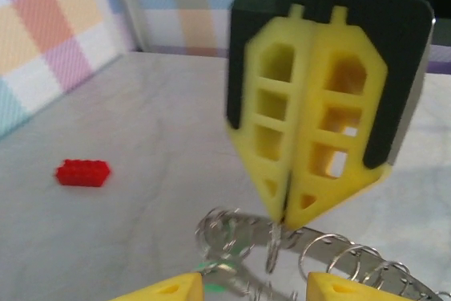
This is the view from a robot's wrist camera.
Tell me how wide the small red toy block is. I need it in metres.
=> 0.035
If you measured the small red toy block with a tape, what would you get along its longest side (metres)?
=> 0.068
